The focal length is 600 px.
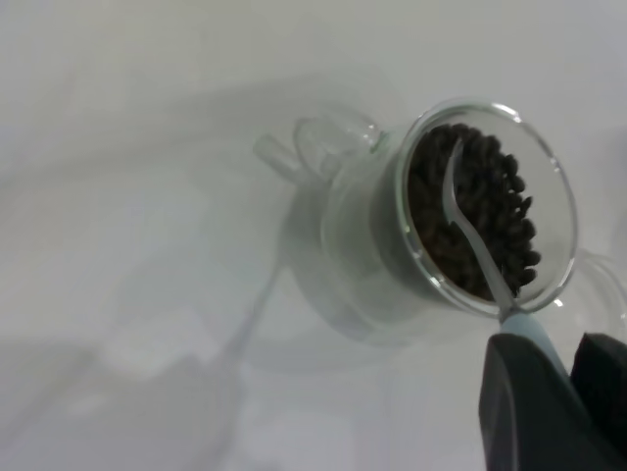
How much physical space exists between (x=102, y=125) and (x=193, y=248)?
67mm

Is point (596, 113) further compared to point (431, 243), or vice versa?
point (596, 113)

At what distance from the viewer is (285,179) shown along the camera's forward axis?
11.67 inches

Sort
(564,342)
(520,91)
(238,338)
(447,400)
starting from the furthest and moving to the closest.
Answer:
(520,91) → (564,342) → (447,400) → (238,338)

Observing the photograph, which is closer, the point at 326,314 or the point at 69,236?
the point at 69,236

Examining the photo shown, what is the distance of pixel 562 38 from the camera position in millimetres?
406

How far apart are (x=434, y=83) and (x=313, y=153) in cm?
9.5

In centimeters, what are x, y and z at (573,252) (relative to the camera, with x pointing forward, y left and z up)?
(25.5, -10.7, -0.4)

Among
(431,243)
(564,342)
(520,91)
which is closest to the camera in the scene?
(431,243)

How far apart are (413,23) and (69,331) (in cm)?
25.4

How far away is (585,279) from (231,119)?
0.23 meters

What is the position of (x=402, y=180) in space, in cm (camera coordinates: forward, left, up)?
(22.5, -3.1, 2.4)

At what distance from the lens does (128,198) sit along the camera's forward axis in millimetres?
263

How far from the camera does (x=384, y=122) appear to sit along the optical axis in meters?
0.33

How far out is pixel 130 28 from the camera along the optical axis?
28.4 cm

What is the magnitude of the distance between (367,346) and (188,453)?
9.6cm

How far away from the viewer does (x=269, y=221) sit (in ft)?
0.94

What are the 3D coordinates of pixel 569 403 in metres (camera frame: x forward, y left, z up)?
(0.100, -0.041, -0.027)

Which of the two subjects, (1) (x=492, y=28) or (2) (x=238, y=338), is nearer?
(2) (x=238, y=338)

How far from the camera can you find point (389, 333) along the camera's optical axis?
0.977 feet

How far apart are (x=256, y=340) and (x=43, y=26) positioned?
0.551 feet

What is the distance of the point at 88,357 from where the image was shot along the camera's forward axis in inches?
9.44

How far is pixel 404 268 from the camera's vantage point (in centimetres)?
24.3
